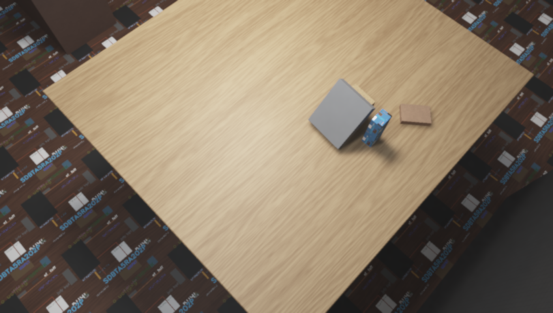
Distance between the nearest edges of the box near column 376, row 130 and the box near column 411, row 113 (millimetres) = 78
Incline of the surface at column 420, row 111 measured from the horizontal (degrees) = 0
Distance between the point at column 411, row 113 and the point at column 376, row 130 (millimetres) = 184
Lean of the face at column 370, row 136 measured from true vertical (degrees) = 0
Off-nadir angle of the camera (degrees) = 25
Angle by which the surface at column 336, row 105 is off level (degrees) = 48
